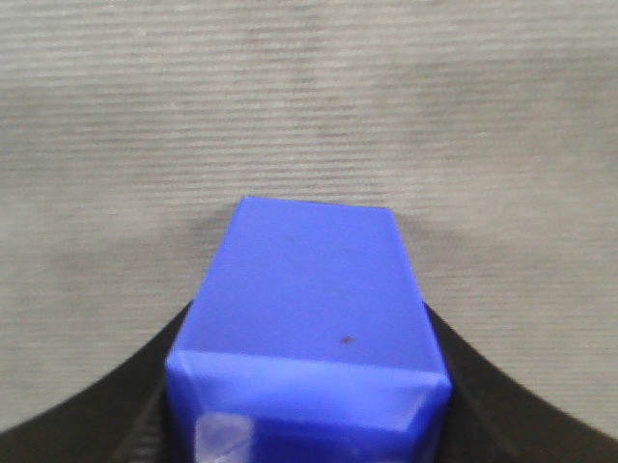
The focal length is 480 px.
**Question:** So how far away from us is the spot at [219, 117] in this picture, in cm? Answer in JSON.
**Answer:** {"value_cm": 13.4}

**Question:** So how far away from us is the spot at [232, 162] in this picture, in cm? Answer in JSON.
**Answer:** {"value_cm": 13.8}

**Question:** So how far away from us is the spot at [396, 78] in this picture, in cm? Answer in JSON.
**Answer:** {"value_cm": 12.6}

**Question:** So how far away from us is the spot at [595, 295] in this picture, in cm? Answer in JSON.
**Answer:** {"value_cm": 14.6}

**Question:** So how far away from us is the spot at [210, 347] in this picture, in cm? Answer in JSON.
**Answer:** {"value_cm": 8.2}

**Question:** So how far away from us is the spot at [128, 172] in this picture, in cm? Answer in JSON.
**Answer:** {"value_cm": 14.2}

